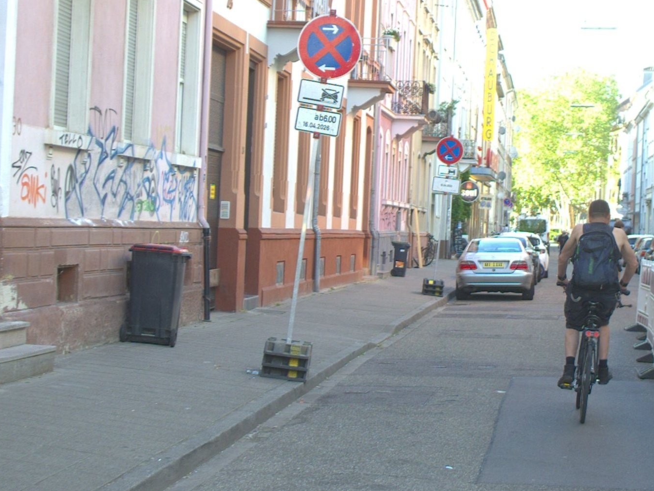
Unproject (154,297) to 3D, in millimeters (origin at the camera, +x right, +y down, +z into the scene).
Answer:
(-1792, 539, 17309)

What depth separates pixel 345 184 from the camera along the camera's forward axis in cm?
3447

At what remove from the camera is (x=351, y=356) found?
58.8 feet

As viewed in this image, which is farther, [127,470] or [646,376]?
[646,376]

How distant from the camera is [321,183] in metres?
31.2

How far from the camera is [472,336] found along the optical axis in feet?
75.2

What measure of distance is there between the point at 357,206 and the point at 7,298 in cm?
2323

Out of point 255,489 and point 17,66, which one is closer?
point 255,489

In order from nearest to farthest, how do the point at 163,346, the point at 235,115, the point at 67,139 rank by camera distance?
the point at 67,139 < the point at 163,346 < the point at 235,115

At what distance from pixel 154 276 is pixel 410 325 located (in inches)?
309

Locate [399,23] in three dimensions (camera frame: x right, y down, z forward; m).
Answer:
(1.89, -5.74, 43.63)

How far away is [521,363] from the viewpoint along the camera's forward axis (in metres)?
18.6

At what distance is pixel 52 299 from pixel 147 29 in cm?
475

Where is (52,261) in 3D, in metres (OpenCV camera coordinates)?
(-2.43, 0.14, 14.72)

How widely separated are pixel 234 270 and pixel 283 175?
319 cm

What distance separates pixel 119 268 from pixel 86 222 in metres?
1.38

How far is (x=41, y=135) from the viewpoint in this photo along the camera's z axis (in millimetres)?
14434

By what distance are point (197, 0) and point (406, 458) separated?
10407mm

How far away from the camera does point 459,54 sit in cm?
6837

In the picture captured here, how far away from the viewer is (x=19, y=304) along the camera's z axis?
13811 millimetres

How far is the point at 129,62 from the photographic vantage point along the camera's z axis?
17.2 m

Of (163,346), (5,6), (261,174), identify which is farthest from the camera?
(261,174)

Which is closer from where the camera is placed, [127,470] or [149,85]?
[127,470]
